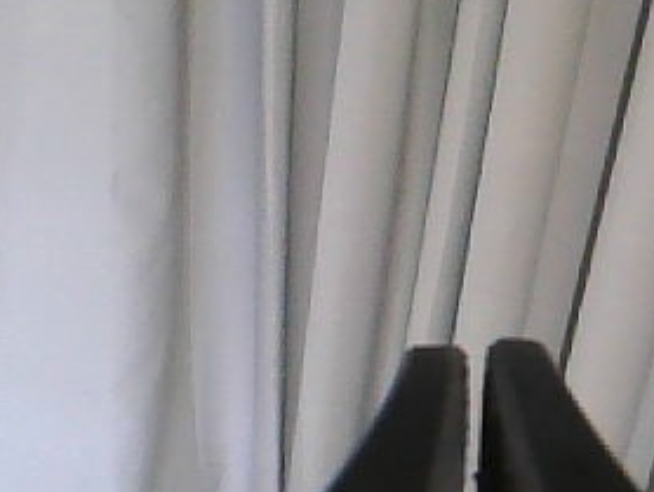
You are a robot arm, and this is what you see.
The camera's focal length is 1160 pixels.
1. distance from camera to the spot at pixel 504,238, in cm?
Around 95.3cm
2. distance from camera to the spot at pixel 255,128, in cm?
Around 99.3cm
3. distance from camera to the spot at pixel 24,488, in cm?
Around 109.0cm
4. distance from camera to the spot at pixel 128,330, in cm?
Around 99.9cm
